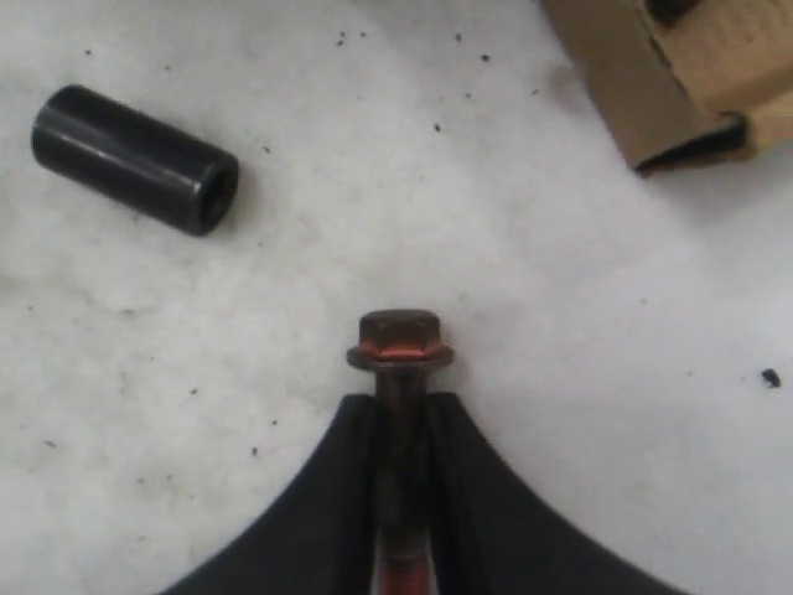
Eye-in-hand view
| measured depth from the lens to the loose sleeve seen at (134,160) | 11.2 centimetres |
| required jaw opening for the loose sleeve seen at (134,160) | 1.7 centimetres |
